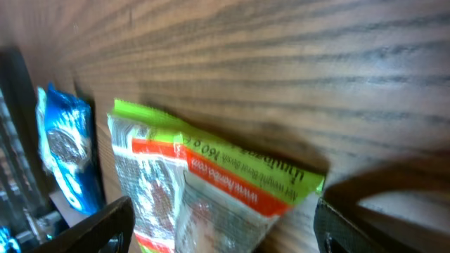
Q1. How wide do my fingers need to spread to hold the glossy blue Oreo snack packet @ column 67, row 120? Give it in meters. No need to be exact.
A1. Approx. 0.05 meters.

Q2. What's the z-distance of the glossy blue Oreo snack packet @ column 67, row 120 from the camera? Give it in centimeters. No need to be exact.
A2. Approx. 24 centimeters.

